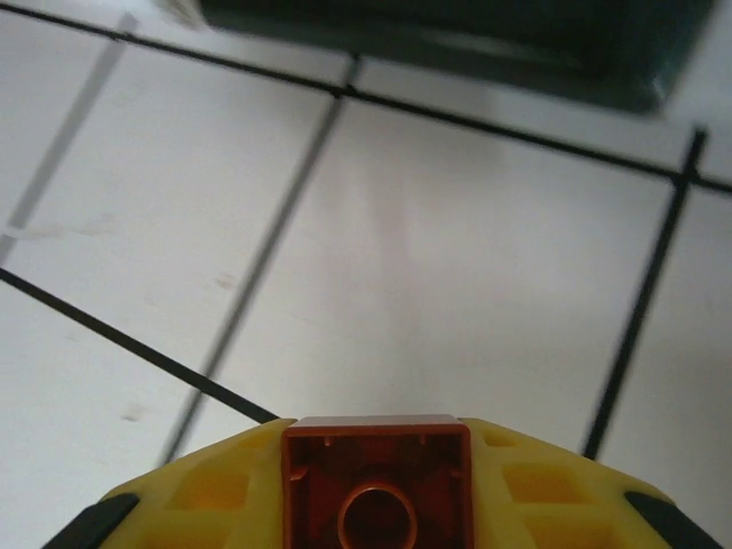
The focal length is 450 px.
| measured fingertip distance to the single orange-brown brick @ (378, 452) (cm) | 1.8 |
